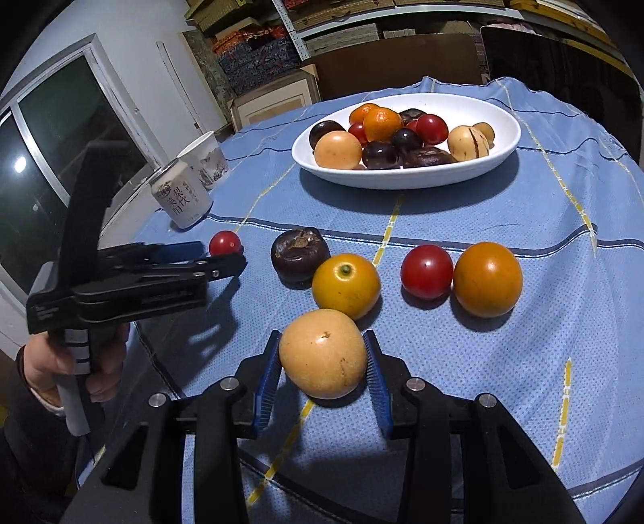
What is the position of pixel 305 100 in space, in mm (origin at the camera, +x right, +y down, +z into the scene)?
(-99, -937, 1097)

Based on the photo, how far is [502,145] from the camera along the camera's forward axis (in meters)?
0.166

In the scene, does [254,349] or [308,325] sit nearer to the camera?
[308,325]

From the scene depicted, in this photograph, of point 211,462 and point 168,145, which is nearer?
point 211,462

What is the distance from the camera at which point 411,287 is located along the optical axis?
0.404ft

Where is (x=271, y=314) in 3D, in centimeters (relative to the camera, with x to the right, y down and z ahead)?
(-3.5, 2.7, 16.4)

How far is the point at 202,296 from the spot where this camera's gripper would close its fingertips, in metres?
0.076

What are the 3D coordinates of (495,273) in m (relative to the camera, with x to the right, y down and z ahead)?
(0.078, -0.001, 0.092)

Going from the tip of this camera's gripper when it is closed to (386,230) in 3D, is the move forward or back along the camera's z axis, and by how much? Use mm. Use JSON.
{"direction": "forward", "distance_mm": 46}

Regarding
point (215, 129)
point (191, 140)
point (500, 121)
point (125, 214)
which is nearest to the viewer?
point (500, 121)

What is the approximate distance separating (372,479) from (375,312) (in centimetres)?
9.1

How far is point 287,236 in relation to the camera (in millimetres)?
173

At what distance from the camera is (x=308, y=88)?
1.043m

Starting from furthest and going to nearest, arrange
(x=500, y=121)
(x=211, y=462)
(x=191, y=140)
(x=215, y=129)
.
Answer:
1. (x=215, y=129)
2. (x=191, y=140)
3. (x=500, y=121)
4. (x=211, y=462)

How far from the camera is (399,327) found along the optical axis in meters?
0.129

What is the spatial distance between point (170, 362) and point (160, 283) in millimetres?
97

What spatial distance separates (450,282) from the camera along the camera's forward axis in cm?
11.7

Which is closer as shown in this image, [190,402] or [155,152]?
[190,402]

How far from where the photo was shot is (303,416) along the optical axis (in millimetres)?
115

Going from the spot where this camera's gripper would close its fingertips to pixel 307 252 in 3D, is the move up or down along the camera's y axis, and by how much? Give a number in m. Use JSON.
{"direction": "up", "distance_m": 0.051}

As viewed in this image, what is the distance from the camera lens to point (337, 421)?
10.8 cm

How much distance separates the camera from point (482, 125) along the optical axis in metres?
0.174

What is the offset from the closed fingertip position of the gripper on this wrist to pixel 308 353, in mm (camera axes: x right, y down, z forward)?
(-7, -5, -35)

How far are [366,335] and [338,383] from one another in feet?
0.092

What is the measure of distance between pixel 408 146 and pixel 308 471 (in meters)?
0.247

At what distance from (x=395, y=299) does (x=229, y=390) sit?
104mm

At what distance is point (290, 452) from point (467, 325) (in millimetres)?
115
